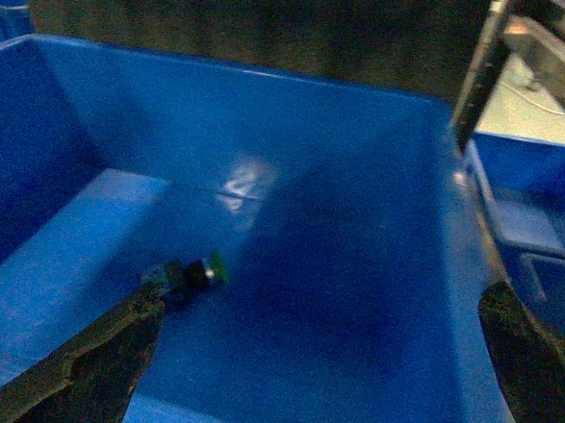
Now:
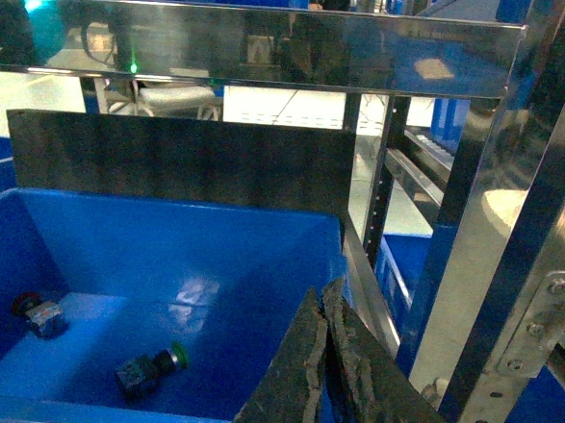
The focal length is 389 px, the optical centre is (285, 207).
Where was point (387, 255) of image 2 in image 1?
[472, 155]
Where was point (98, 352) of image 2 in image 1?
[132, 241]
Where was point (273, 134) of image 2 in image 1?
out of view
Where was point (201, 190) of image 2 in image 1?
[260, 50]
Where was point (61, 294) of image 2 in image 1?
[94, 169]
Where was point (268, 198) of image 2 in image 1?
[350, 67]
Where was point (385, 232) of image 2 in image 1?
[475, 130]
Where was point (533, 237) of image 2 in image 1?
out of view
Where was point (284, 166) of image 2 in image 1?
[380, 19]
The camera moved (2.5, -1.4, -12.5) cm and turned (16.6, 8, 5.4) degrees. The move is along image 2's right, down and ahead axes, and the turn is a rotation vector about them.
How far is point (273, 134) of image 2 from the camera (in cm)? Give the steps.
In image 1: out of view, so can't triangulate
Depth ≈ 51.4 cm
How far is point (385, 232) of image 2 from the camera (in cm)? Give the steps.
In image 1: (475, 130)
Lens distortion: small
Corrected for the turn = (475, 130) rotated by (-16.6, -8, -5.4) degrees = (406, 231)
Parallax in x = 406 - 385 = 21 px
Pixels from centre = 406 - 285 = 121 px
Depth = (focal length · move right - pixels from centre · move ahead) / parallax = (389 · 2.5 - 121 · (-12.5)) / 21 = (972.5 - (-1512.5)) / 21 = 2485 / 21 = 118.3 cm
